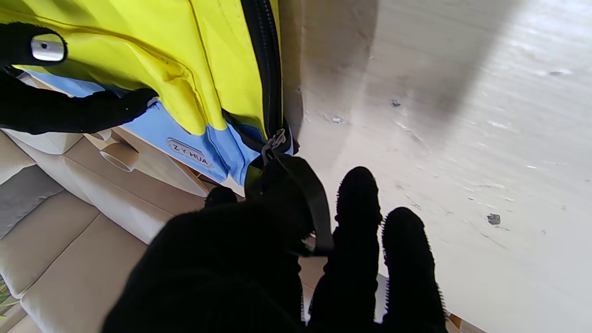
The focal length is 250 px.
Q1. Between the metal zipper slider @ (276, 139) and the point at (163, 19), what's the distance? In m, please.
A1. 0.099

Q2. checking depth order, the metal zipper slider @ (276, 139) or the point at (66, 284) nearer the camera?
A2. metal zipper slider @ (276, 139)

Q3. What's the distance to the point at (163, 19) from the camera position? In m, please.
A3. 0.138

